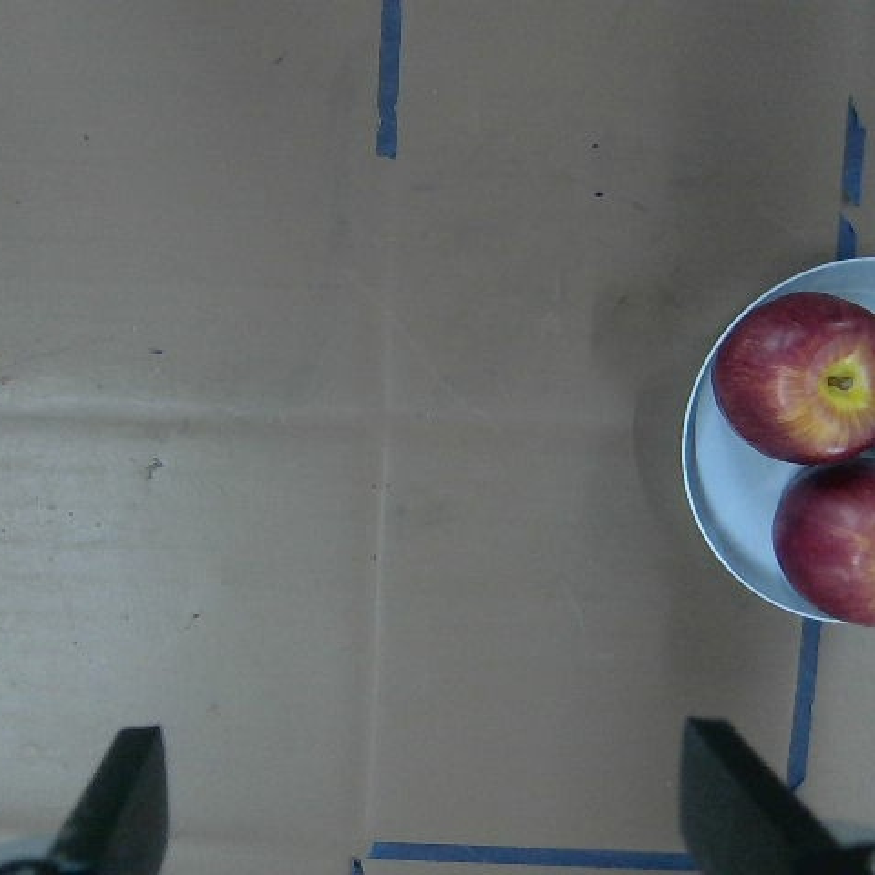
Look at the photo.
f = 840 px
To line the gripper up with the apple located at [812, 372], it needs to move 7.2 inches right.
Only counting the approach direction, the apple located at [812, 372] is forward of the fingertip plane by 8.2 inches.
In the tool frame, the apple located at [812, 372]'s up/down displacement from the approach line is 2.7 inches up.
